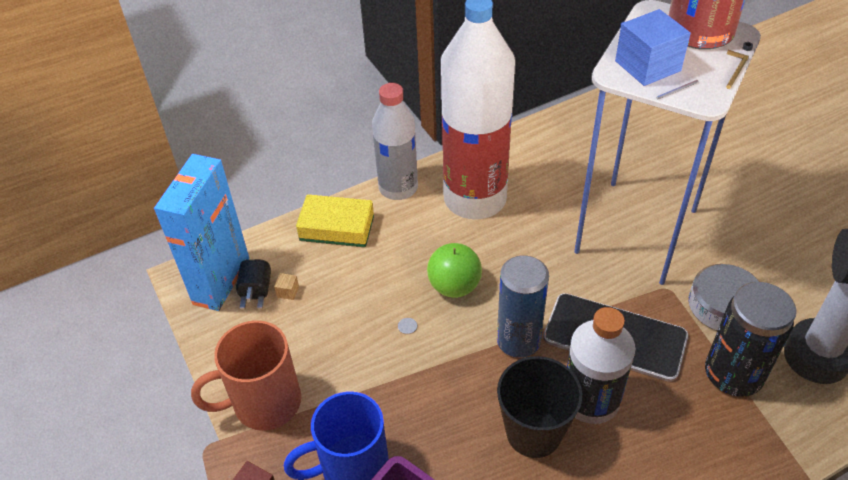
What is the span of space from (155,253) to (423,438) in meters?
1.269

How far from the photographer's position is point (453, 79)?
99.1 centimetres

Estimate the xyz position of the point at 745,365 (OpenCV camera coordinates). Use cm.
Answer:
(34.6, 13.5, 91.5)

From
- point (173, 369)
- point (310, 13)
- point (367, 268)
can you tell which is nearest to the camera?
point (367, 268)

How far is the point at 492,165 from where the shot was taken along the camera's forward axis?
1.087 m

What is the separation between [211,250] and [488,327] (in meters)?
0.347

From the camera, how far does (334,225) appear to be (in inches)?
43.94

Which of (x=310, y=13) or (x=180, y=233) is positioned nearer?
(x=180, y=233)

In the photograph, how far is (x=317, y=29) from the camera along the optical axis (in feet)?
8.517

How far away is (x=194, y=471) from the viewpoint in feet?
5.429

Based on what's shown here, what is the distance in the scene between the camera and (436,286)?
1.045 m

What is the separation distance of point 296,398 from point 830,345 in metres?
0.597

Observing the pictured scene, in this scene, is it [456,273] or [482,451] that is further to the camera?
[456,273]

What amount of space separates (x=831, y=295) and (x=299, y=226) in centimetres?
64.0

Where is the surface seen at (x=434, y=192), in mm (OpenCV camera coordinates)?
(15, -67, 1194)

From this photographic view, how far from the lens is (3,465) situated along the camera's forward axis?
1676 mm

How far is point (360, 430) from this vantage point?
0.937 m

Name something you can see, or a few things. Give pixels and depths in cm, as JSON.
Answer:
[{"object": "mug", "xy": [252, 361], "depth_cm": 98.0}]
